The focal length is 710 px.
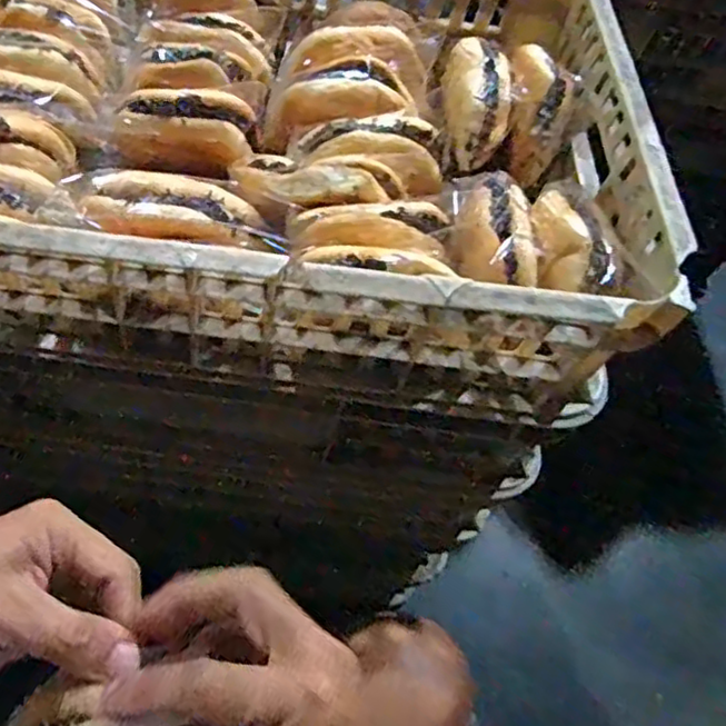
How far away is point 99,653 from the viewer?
0.305 m

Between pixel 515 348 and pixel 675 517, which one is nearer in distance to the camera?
pixel 515 348

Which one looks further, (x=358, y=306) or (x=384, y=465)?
(x=384, y=465)

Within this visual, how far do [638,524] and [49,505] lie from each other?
3.442ft

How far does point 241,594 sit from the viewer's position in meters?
0.307

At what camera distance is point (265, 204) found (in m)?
0.522

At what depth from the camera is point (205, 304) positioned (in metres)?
0.471

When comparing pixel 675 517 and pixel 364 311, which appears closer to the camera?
pixel 364 311

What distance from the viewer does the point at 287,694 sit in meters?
0.279

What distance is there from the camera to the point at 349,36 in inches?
24.26

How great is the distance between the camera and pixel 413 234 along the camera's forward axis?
0.513 m

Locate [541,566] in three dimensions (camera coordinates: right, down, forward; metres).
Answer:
(0.262, 0.300, 1.196)

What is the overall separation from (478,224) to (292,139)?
0.624 ft

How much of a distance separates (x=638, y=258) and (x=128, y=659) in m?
0.393

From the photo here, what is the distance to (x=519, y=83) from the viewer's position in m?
0.611

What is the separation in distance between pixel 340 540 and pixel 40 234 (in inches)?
15.97

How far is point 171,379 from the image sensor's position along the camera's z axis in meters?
0.528

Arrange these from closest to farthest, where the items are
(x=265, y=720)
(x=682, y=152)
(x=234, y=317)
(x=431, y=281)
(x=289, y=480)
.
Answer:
(x=265, y=720), (x=431, y=281), (x=234, y=317), (x=289, y=480), (x=682, y=152)

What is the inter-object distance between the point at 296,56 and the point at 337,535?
1.444 feet

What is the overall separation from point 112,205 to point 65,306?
0.083m

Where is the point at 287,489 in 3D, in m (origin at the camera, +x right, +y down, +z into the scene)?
(-0.070, 0.110, 0.650)

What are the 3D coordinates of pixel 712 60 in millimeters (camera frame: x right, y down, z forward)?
(474, -418, 1010)

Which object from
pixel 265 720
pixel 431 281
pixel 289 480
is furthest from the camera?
pixel 289 480
